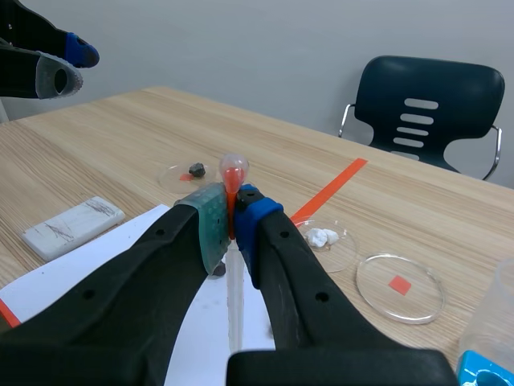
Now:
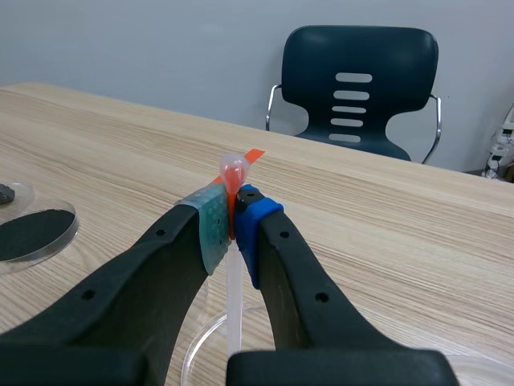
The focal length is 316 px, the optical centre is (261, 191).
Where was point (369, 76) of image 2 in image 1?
[436, 104]
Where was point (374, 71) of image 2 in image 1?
[441, 100]
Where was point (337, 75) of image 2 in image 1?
[406, 100]
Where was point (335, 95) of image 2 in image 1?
[401, 117]
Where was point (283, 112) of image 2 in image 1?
[352, 128]
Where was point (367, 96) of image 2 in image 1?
[431, 121]
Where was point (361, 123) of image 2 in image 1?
[421, 144]
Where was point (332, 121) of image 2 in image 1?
[395, 139]
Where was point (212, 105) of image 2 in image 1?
[290, 115]
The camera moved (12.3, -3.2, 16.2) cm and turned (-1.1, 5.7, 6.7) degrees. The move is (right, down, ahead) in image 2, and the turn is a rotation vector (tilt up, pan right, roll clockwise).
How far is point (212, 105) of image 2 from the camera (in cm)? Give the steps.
Same point in image 1: (290, 115)
Lens distortion: small
With the camera's turn undone = (290, 115) rotated by (1.1, -5.7, -6.7) degrees = (249, 108)
Parallax in x = 249 − 212 = 37 px
Pixels from centre = 249 − 261 = -12 px
Depth = (focal length × move right − pixels from centre × move ahead) ÷ parallax = (316 × 12.3 − (-12) × 16.2) ÷ 37 = (3886.8 − (-194.4)) ÷ 37 = 4081.2 ÷ 37 = 110.3 cm
